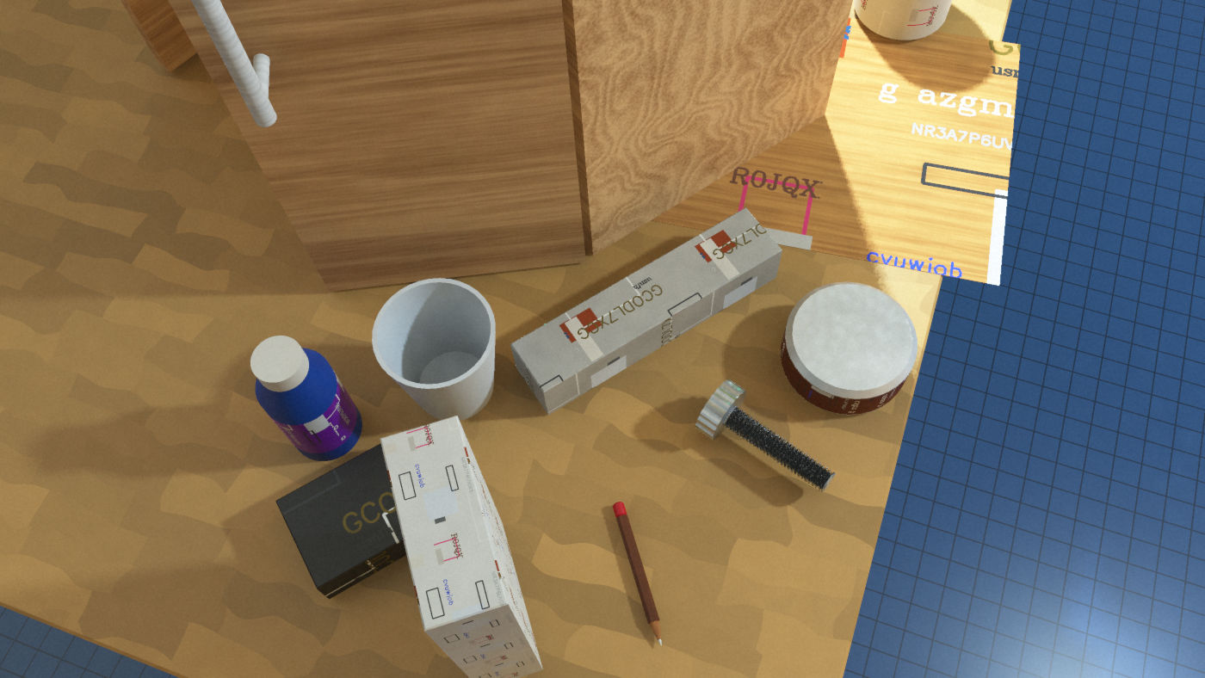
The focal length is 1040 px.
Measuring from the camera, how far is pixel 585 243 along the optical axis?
2.439ft

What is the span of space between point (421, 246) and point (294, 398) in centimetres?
14.5

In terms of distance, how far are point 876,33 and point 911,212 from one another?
169 millimetres

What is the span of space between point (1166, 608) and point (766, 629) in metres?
1.012

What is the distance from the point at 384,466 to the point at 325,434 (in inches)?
1.64

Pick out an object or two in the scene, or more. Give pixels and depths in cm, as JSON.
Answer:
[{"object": "box", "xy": [645, 310], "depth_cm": 68.0}, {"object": "cup", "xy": [439, 346], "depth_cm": 70.2}]

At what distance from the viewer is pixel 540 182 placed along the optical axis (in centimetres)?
64.7

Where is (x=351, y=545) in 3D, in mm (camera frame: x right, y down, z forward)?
(-152, 125, 627)

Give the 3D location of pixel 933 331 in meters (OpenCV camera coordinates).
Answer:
(0.501, -0.011, 1.571)

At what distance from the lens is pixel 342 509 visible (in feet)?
2.090

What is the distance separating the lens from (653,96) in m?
0.634

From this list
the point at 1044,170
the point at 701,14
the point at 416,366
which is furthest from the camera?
the point at 1044,170

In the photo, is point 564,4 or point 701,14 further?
point 701,14

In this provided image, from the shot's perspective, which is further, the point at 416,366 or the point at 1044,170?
the point at 1044,170

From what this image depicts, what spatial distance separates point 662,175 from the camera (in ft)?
2.346

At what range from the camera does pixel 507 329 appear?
0.721 meters

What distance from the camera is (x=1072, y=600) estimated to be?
138.7 cm

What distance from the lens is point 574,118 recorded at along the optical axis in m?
0.618
